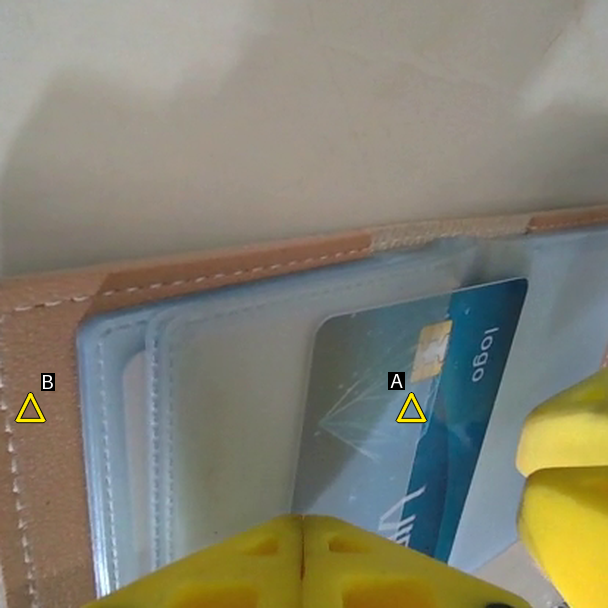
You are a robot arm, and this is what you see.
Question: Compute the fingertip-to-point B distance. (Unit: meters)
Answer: 0.05

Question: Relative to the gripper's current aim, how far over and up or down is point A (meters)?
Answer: right: 0.02 and up: 0.02

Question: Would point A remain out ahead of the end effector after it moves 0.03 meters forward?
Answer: nope

